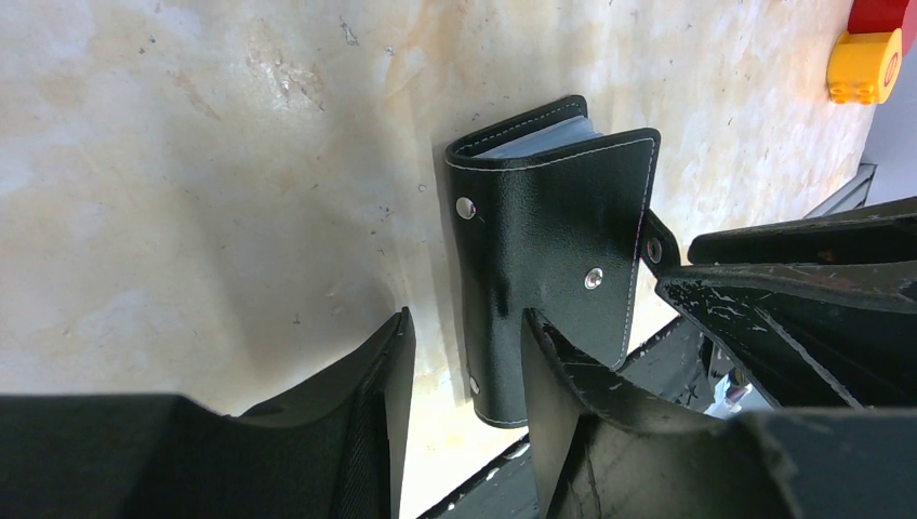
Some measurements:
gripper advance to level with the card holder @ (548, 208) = 24 millimeters
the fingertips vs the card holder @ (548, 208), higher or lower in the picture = lower
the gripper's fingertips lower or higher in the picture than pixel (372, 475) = higher
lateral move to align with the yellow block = right 289 millimeters
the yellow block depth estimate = 336 millimeters
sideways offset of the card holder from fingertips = right 25 millimeters
